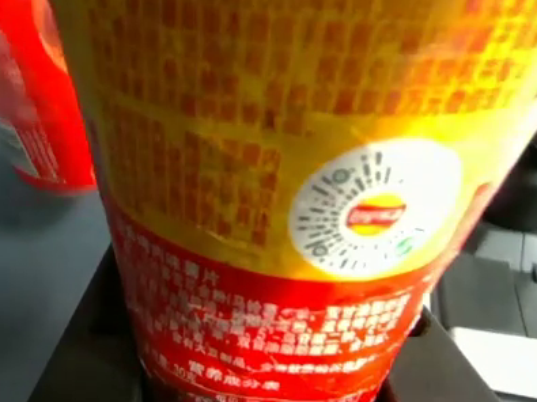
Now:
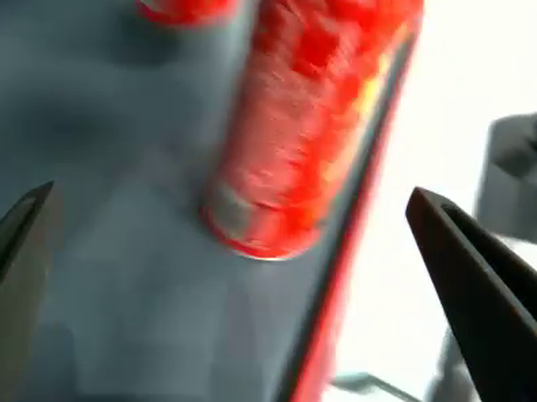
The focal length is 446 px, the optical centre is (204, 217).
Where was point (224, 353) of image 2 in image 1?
out of view
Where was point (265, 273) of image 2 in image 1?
out of view
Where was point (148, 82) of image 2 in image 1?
[37, 265]
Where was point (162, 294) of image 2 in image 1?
out of view
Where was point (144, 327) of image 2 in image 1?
out of view
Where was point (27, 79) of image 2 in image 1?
out of view
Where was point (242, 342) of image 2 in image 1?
out of view
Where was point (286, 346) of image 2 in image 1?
out of view
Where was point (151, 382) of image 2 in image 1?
out of view
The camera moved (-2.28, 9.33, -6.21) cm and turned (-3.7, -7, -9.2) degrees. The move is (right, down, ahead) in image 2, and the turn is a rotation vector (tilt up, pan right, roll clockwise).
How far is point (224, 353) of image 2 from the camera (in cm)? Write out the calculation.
In image 1: out of view, so can't triangulate
Estimated depth ≈ 21.0 cm
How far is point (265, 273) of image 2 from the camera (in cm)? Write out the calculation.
In image 1: out of view, so can't triangulate
Estimated depth ≈ 23.6 cm
